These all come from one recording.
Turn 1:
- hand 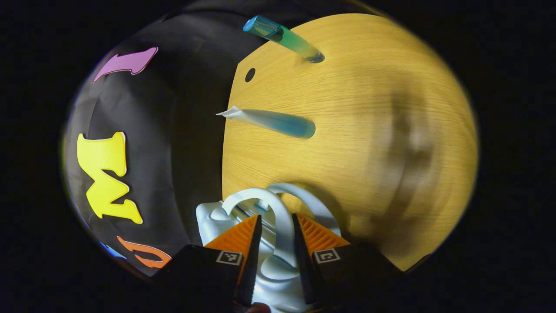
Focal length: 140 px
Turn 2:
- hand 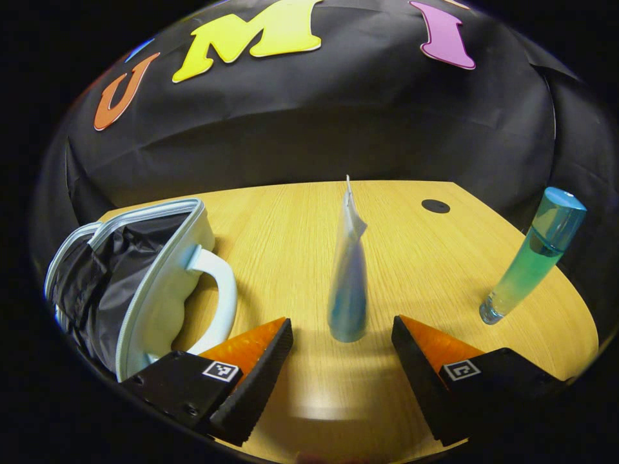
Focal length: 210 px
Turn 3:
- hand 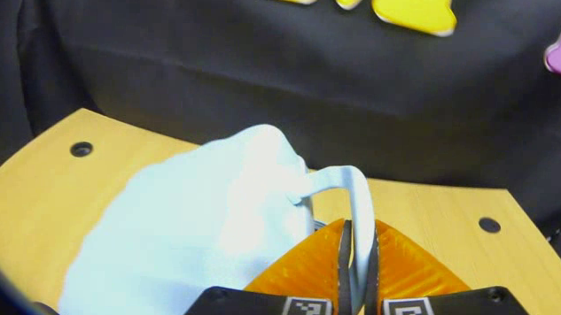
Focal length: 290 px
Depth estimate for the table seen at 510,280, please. I'd estimate 32.0 cm.
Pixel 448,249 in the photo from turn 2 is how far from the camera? Estimated at 20.9 cm.
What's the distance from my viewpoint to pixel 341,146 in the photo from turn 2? I'd say 36.5 cm.
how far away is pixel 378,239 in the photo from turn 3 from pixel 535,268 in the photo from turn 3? About 50.2 cm.
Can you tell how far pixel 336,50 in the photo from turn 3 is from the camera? Estimated at 39.4 cm.
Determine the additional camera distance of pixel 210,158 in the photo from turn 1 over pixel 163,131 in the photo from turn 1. About 11.2 cm.
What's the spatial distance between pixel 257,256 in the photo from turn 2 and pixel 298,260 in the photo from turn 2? About 5.3 cm.
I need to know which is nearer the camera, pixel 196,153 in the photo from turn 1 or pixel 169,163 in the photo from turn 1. Pixel 169,163 in the photo from turn 1 is in front.
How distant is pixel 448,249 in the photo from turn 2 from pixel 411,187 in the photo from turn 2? I get 20.7 cm.
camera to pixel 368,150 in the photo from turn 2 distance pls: The depth is 36.7 cm.
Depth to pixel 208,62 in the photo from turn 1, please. Depth: 30.5 cm.
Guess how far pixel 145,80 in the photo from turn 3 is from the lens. It's 49.4 cm away.
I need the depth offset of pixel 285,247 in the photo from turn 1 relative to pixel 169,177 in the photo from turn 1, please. Depth difference is -20.9 cm.
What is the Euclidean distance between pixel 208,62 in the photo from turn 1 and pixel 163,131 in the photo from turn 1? Best guess: 28.9 cm.
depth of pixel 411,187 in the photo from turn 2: It's roughly 36.8 cm from the lens.
